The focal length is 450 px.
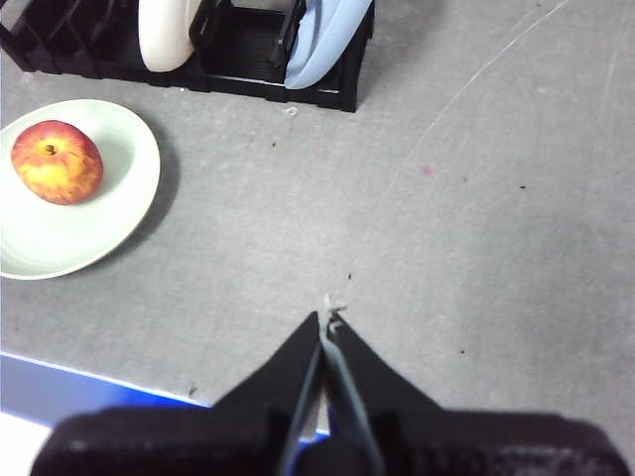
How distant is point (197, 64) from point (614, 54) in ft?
1.462

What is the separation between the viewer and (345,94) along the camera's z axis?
45.7cm

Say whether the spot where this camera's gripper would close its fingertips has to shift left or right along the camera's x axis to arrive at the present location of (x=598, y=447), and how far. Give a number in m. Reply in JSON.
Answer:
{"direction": "right", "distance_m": 0.033}

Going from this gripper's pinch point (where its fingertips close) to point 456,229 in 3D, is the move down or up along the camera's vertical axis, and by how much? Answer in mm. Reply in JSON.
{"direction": "up", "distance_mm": 32}

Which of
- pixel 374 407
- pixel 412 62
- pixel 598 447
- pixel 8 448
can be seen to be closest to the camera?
pixel 598 447

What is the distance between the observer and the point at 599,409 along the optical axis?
0.346 meters

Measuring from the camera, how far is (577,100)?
1.513 ft

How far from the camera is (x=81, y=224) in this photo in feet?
1.432

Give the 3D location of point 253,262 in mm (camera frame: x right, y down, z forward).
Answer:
(-67, 24, 413)

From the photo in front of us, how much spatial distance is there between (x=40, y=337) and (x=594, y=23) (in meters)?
0.652

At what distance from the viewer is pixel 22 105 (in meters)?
0.506

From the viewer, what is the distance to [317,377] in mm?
112

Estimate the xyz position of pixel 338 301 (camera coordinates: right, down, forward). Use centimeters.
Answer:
(1.2, 5.8, 39.3)

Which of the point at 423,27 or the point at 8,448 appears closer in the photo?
the point at 8,448

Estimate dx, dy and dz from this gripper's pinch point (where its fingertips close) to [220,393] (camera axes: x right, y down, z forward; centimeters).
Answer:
(-8.6, 10.3, 23.4)

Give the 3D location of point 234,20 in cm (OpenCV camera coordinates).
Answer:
(-10.6, -25.3, 52.5)

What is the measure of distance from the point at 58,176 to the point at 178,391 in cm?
21.4

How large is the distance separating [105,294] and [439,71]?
0.406 metres

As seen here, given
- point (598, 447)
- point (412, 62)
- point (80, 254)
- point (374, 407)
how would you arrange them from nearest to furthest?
point (598, 447)
point (374, 407)
point (80, 254)
point (412, 62)

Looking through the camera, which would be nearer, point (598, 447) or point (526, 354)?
point (598, 447)

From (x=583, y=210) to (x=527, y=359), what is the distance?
0.152 meters

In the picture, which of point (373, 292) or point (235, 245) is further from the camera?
point (235, 245)

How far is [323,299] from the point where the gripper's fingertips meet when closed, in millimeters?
262

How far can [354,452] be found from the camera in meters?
0.083

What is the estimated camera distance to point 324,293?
397 millimetres

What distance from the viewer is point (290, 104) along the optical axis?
1.594 feet

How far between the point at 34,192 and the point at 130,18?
265 mm
